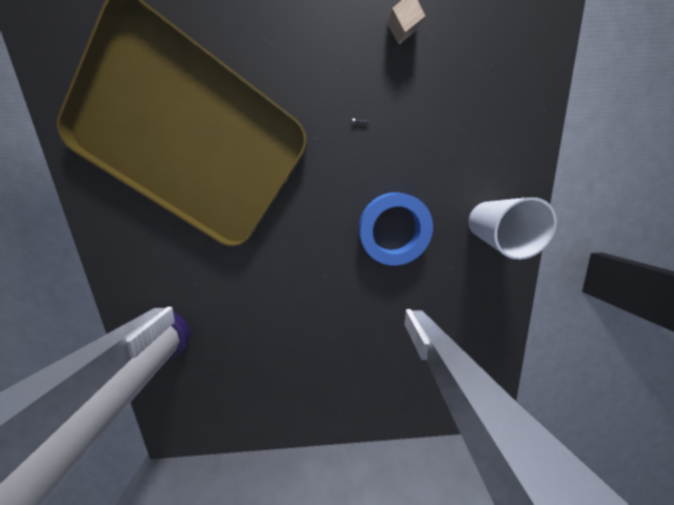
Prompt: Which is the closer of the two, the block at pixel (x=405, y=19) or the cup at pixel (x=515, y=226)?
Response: block

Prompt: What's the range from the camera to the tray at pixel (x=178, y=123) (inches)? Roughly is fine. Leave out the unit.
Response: 14

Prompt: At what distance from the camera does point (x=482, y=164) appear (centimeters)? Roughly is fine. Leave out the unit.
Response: 40

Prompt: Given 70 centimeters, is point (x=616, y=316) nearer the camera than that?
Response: no

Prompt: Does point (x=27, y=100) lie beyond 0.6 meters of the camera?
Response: no

